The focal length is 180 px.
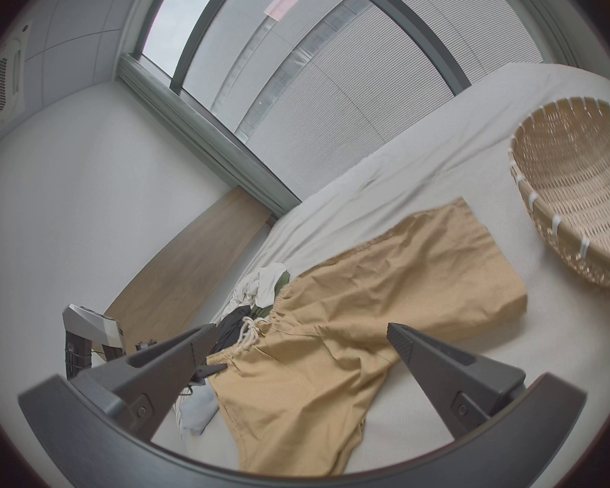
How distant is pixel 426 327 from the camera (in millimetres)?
153

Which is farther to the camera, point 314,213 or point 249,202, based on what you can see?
point 249,202

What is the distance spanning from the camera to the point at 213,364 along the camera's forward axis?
0.351m

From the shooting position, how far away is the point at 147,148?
994 millimetres

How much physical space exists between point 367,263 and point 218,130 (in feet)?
4.826

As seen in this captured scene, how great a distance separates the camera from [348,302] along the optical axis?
26.1cm

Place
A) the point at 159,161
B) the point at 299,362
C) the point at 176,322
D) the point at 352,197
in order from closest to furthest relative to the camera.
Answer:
1. the point at 299,362
2. the point at 352,197
3. the point at 176,322
4. the point at 159,161

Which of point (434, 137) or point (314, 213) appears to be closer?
point (434, 137)

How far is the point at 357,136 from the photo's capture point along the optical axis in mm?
988

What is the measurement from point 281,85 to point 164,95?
101.1 cm

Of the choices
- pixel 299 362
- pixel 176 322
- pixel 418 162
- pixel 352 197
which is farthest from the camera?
pixel 176 322

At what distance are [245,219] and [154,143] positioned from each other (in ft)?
3.420

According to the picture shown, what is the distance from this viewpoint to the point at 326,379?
222mm

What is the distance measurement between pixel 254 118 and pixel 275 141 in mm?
247

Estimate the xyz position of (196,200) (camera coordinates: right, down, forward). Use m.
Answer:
(-0.802, -0.316, 1.167)

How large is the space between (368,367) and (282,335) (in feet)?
0.626

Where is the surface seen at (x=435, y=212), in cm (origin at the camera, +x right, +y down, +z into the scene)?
(22.3, -5.2, 26.1)

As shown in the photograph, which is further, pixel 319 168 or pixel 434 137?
pixel 319 168

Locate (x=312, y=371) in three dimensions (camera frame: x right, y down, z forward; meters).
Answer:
(0.013, 0.202, 0.248)

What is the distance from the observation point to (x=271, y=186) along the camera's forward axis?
1.335 meters

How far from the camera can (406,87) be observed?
71.5 cm

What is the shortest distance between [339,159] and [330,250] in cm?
87.1

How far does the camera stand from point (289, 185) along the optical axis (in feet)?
4.530
